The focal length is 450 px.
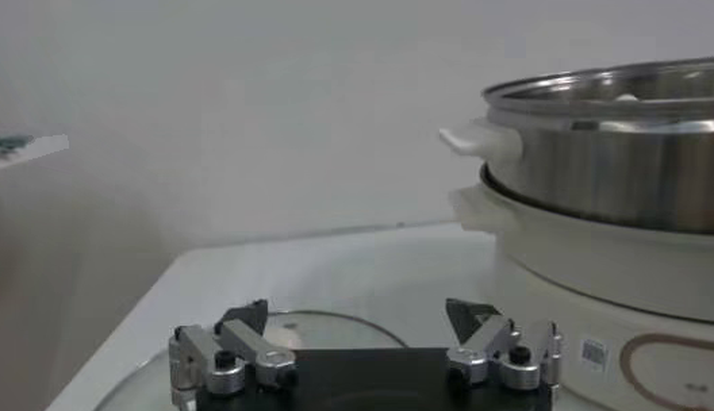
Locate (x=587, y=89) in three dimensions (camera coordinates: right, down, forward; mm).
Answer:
(229, -115, 450)

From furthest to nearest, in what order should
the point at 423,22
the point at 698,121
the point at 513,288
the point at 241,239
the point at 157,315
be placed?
the point at 241,239 → the point at 423,22 → the point at 157,315 → the point at 513,288 → the point at 698,121

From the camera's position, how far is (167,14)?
0.60m

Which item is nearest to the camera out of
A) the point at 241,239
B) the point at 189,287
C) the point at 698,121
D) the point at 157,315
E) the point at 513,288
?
the point at 698,121

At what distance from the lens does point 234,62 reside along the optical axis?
2.030 feet

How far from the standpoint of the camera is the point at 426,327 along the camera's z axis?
0.44 meters

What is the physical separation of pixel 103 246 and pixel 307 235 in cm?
33.5

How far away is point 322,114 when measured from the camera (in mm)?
646

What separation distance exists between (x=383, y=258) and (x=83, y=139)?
48.1 cm

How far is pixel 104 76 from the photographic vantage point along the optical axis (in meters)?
0.62

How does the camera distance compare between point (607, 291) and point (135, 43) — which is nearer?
point (607, 291)

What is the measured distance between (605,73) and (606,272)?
0.853ft

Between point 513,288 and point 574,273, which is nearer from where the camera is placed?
point 574,273

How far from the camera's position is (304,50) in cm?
61.7

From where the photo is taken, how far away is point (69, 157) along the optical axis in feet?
2.14

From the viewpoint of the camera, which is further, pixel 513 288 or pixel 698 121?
pixel 513 288

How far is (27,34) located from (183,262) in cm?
38.9

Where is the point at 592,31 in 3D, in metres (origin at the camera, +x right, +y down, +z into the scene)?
(0.324, -0.239, 0.621)

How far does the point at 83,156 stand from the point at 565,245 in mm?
667

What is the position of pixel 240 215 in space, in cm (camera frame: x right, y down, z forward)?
(-18.5, 1.6, 69.1)

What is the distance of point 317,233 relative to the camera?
0.70 m

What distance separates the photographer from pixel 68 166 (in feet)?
2.16

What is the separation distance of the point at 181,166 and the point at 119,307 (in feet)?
0.92
